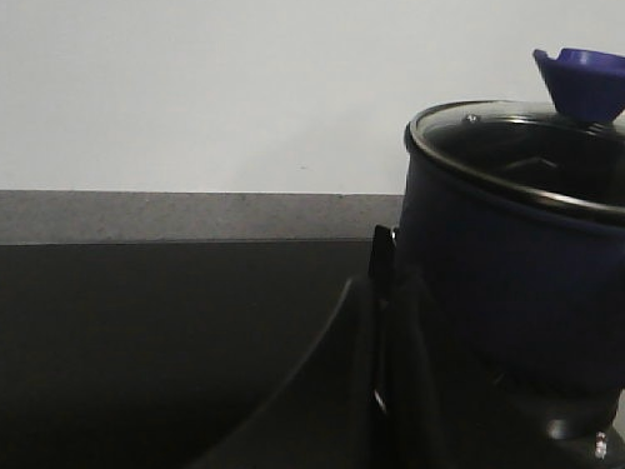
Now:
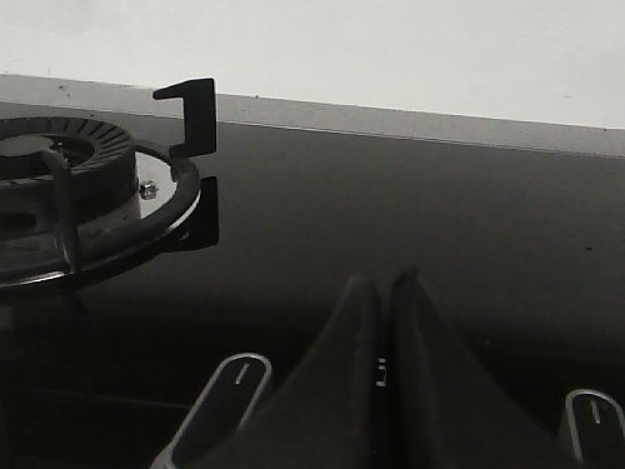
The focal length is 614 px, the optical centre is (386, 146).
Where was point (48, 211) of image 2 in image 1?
out of view
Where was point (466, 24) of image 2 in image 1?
[195, 101]
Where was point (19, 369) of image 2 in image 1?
out of view
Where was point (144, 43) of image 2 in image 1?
out of view
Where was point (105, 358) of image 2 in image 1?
out of view
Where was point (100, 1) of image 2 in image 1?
out of view
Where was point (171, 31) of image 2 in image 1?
out of view
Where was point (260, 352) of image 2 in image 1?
out of view
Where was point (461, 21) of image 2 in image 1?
[189, 99]
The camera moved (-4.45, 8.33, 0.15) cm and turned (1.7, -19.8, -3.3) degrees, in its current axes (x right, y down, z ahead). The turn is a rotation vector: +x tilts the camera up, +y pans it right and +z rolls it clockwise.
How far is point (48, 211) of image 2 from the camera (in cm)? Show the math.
Same point in image 1: out of view, so can't triangulate
Depth by eye: about 30.2 cm
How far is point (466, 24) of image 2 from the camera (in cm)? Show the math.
Same point in image 1: (195, 101)
Lens distortion: small
With the camera's turn undone = (195, 101) rotated by (-1.7, 19.8, 3.3) degrees = (415, 117)
Disparity in y = 117 - 24 = 93 px
Pixels from centre = 117 - 146 = -29 px
Depth = (focal length * move down - pixels from centre * move ahead) / disparity = (614 * 8.33 - (-29) * 0.15) / 93 = (5114.62 - (-4.35)) / 93 = 5118.97 / 93 = 55.0 cm
